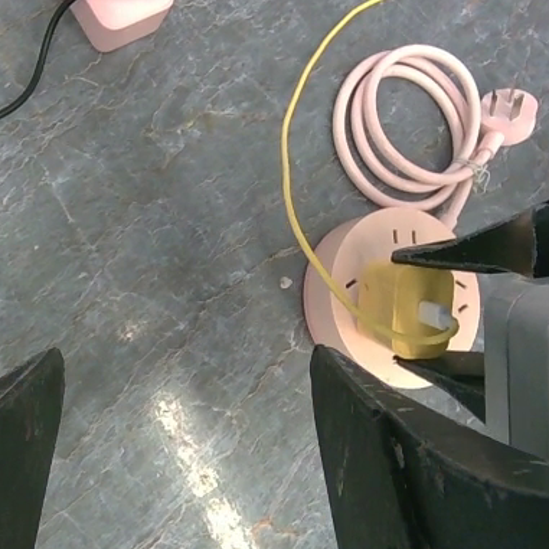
Query: A stop to keep the yellow plug at x=409, y=298 from being shoved away by the gripper should go on which side of the yellow plug at x=409, y=298, left or right, in the camera's view?
[A] left
[B] right
Result: B
Query: If this image were mirrored left-to-right, would the pink power strip at x=115, y=16 then be to the right or left of the socket at x=368, y=239?
[A] left
[B] right
Result: B
Query: Would a small rightward shift of the gripper, as seen by the wrist camera, take it away from or toward the yellow plug at x=409, y=298?
[A] toward
[B] away from
Result: A
Query: If this photo were flipped left-to-right, on which side would the pink power strip at x=115, y=16 appear, right or left?
[A] left
[B] right
Result: B
